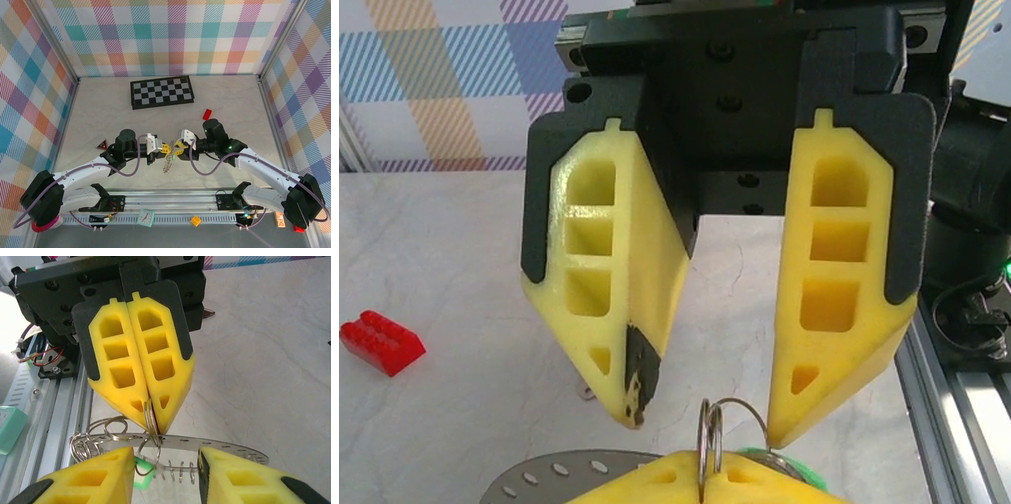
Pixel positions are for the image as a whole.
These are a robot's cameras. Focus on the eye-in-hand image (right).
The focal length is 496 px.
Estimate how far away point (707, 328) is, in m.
0.392
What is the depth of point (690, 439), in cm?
31.3
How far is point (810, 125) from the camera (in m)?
0.096
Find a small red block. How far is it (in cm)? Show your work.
Pixel: (381, 341)
Edge pixels: (368, 361), (394, 322)
Apparent size = √((394 − 368)² + (361 − 322)²) = 47 px
Actual size ≈ 3.5 cm
Depth = focal length × actual size ÷ apparent size = 496 × 3.5 ÷ 47 = 36.9 cm
